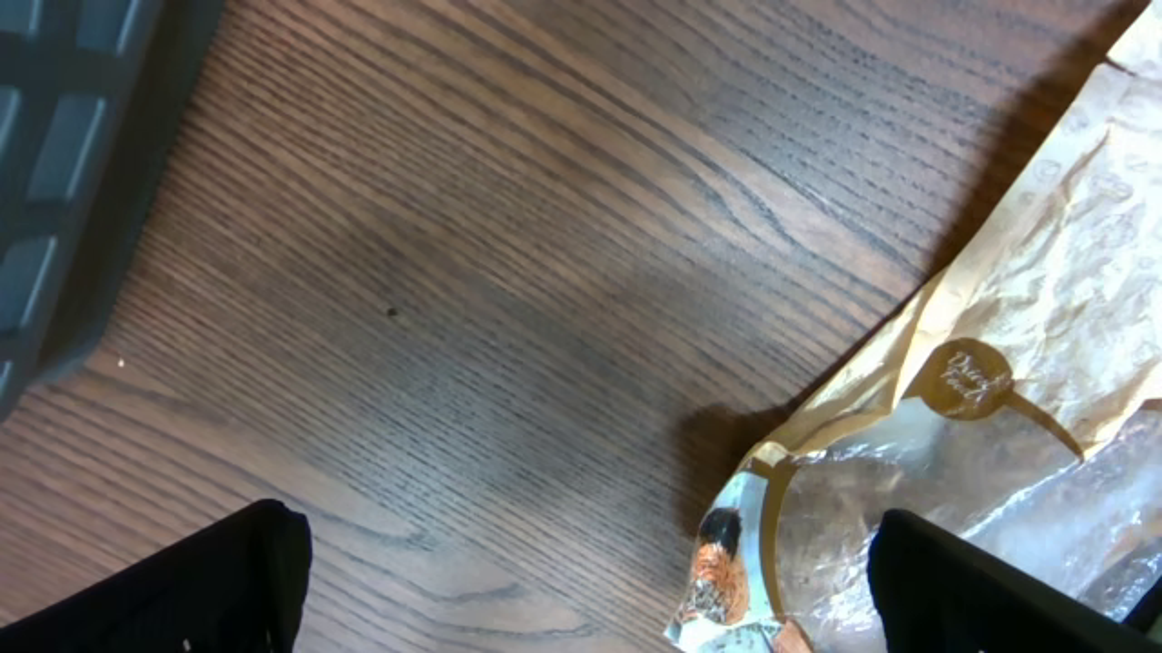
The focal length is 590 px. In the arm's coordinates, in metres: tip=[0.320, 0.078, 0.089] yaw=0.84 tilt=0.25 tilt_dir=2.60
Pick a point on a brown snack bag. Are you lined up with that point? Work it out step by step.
Brown snack bag: at (983, 427)
Going straight down, the gripper lands at: (596, 368)
Offset right in the picture ≈ 0.106 m
Offset up in the picture ≈ -0.006 m
Picture right, in the arm's axes = (cos(yaw), sin(yaw)) = (cos(0.84), sin(0.84)) = (0.667, 0.745)
Picture up, in the arm's axes = (-sin(yaw), cos(yaw)) = (-0.745, 0.667)
Move = offset right * picture right + offset up * picture up = 0.106 * (0.667, 0.745) + (-0.006) * (-0.745, 0.667) = (0.075, 0.075) m
Target = tip + move = (0.320, 0.078) + (0.075, 0.075) = (0.395, 0.153) m
Length of the move = sqrt(0.075^2 + 0.075^2) = 0.106 m
Lined up (within 0.02 m)? 0.106 >= 0.02, so no
